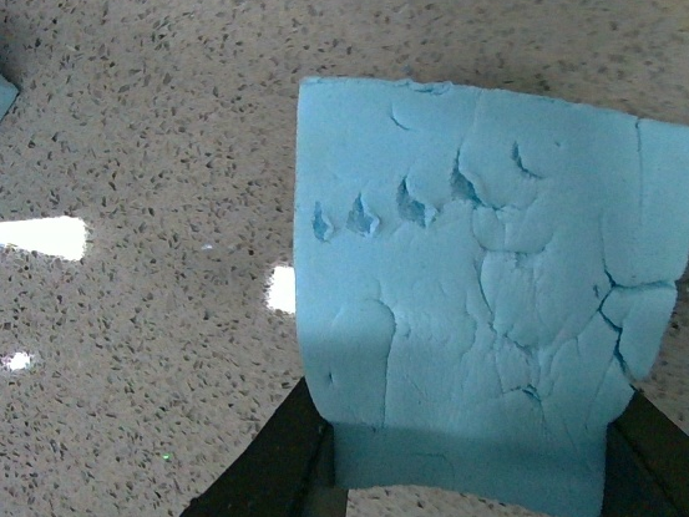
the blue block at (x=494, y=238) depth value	6.8 centimeters
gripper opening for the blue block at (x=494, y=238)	5.3 centimeters
